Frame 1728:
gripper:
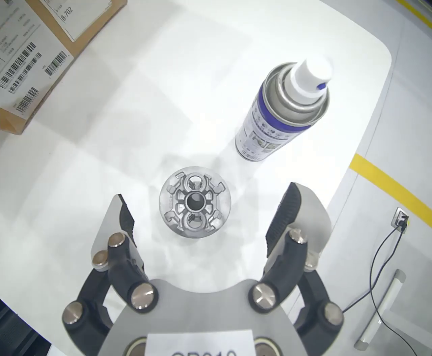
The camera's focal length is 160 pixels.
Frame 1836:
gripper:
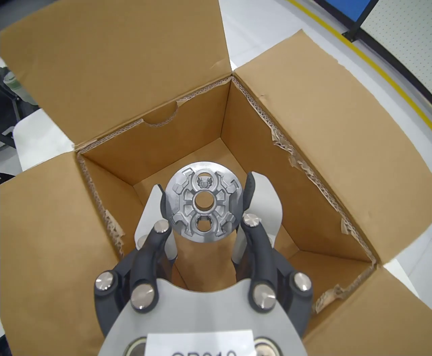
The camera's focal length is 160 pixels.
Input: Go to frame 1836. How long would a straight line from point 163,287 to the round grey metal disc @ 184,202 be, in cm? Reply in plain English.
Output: They're about 6.0 centimeters apart.
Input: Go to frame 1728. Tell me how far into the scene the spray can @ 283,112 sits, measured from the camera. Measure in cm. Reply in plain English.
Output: Estimated at 9.8 centimeters.
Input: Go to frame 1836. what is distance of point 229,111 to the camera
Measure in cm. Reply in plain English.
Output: Depth: 28.4 centimeters.
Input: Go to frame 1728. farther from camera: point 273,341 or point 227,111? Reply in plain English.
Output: Point 227,111 is further away.
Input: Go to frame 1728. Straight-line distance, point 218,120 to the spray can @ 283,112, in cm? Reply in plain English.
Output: The distance is about 10.6 centimeters.
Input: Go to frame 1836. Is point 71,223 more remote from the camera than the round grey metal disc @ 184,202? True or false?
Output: True
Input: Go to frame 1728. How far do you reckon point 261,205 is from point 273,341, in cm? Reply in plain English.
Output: The distance is about 14.5 centimeters.
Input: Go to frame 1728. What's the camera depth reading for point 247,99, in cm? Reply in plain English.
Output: It's about 19.7 centimeters away.
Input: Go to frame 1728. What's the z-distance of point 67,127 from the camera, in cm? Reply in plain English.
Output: Roughly 18.7 centimeters.
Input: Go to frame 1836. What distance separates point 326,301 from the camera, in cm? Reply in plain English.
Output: 17.1 centimeters.
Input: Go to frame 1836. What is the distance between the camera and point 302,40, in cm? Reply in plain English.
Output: Point 302,40 sits about 22.6 centimeters away.
